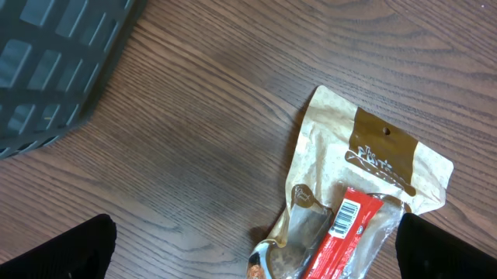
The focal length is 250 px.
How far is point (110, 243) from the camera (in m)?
0.09
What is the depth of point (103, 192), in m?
0.26
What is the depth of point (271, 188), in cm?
25.2
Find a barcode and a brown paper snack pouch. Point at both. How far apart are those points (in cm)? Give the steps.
Barcode: pixel (349, 208), depth ≈ 20.3 cm
Brown paper snack pouch: pixel (358, 154), depth ≈ 21.2 cm
Gap across the image ≈ 4.4 cm
Depth gap = 21.2 − 20.3 = 0.9 cm
Distance = √(gap across the image² + depth gap²) = √(4.4² + 0.9²) = 4.5 cm
